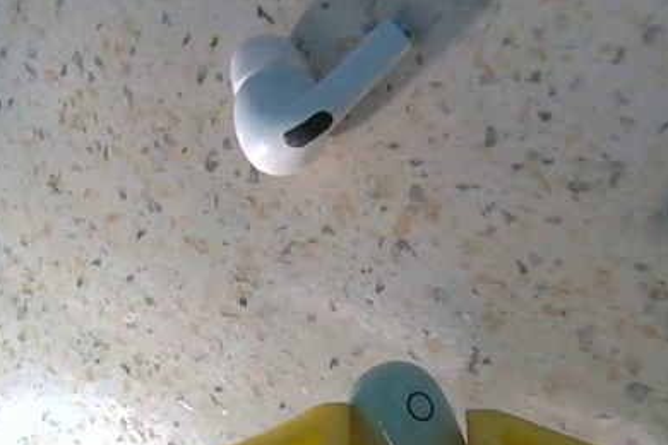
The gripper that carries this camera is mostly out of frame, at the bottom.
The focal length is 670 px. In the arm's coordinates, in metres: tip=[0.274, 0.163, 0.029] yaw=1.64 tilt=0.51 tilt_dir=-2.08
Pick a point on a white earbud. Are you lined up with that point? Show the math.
White earbud: at (288, 112)
Going straight down, the gripper lands at: (413, 444)
Offset right in the picture: about -0.023 m
Offset up in the picture: about 0.045 m
Picture right, in the arm's axes = (cos(yaw), sin(yaw)) = (cos(1.64), sin(1.64)) = (-0.069, 0.998)
Picture up, in the arm's axes = (-sin(yaw), cos(yaw)) = (-0.998, -0.069)
Move = offset right * picture right + offset up * picture up = -0.023 * (-0.069, 0.998) + 0.045 * (-0.998, -0.069) = (-0.043, -0.026) m
Target = tip + move = (0.274, 0.163) + (-0.043, -0.026) = (0.231, 0.137) m
Length of the move = sqrt((-0.043)^2 + (-0.026)^2) = 0.050 m
Lined up (within 0.02 m)? 0.050 >= 0.02, so no
